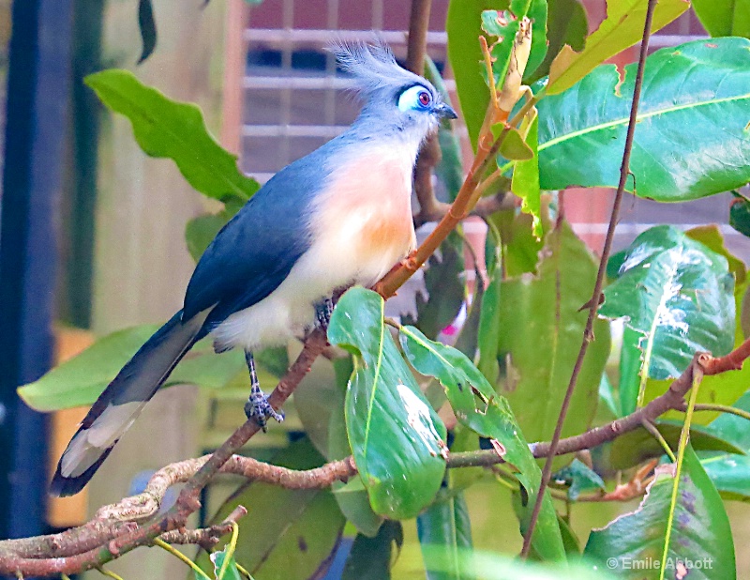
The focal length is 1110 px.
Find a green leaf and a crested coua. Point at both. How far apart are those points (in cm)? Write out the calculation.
Green leaf: at (386, 413), depth ≈ 64.6 cm
Crested coua: at (287, 251), depth ≈ 82.4 cm
Gap in the image plane ≈ 12.4 cm
Depth gap = 82.4 − 64.6 = 17.8 cm
Total distance = √(gap in the image plane² + depth gap²) = √(12.4² + 17.8²) = 21.7 cm
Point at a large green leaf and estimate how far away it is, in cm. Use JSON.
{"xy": [487, 424], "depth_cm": 70.2}
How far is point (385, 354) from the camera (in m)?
0.67
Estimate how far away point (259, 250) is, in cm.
83.4
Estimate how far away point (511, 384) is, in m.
0.96
